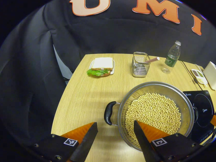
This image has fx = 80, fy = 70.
Q1. What's the camera's distance to the surface at [122, 27] (cm)?
A1. The camera is 46.3 cm from the surface at [122, 27].

Q2. Which is at less depth: the surface at [51, 89] or the wooden table at pixel [83, 99]?
A2. The wooden table at pixel [83, 99] is nearer the lens.

Q3. Pick the nearer of the surface at [143, 64] and the surface at [61, 52].
A3. The surface at [143, 64] is nearer the lens.

Q4. how far apart the wooden table at pixel [83, 99] and the surface at [143, 64]
In cm, please.
A4. Approximately 32.7 cm.

Q5. Compute the depth of the surface at [112, 100] in camera coordinates. In cm, please.
A5. Somewhere near 32.1 cm.

Q6. What's the range from the camera to the surface at [64, 136] (cm)?
A6. I'd estimate 7.6 cm.

